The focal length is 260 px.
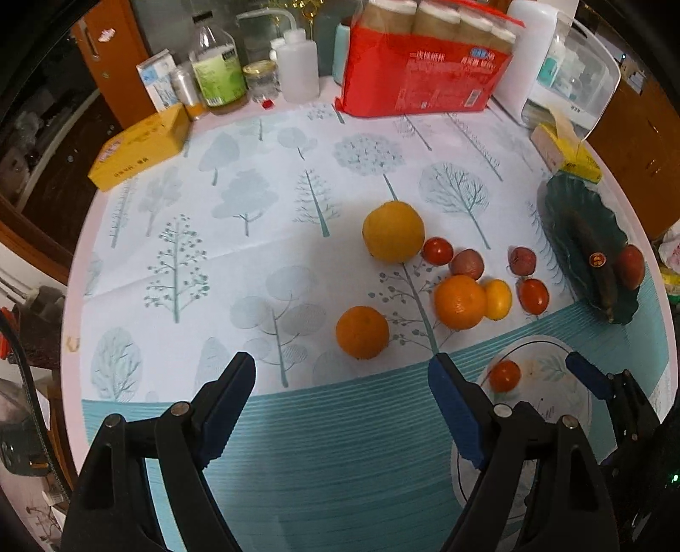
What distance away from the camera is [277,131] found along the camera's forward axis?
31.0 cm

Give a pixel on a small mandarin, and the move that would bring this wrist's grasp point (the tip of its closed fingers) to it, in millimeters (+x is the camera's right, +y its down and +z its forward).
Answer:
(362,332), offset (17, -4, 50)

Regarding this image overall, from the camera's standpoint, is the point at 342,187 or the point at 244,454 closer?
the point at 244,454

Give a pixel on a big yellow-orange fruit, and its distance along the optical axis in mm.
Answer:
(393, 231), 198 mm

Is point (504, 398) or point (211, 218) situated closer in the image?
point (504, 398)

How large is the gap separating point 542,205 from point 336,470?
0.401 m

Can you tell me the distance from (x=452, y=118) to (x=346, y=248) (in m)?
0.312

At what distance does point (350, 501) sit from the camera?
16.2 cm

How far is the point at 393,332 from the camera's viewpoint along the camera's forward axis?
21.3 cm

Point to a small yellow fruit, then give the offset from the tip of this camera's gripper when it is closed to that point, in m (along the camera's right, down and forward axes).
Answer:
[498,299], offset (0.138, -0.025, 0.064)

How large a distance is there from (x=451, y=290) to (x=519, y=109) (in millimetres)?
431

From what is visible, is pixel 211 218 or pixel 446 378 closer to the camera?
pixel 446 378

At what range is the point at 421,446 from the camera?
0.179 meters

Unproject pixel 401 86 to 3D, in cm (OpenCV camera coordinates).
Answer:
(8.3, -26.7, 26.2)

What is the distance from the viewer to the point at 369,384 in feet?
0.651

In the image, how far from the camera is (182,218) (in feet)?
0.846

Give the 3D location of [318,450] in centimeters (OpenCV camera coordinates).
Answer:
(-1.6, 12.9, 17.9)

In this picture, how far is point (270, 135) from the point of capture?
12.06 inches

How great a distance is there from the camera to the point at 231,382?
89 mm

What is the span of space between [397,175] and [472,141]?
0.544ft
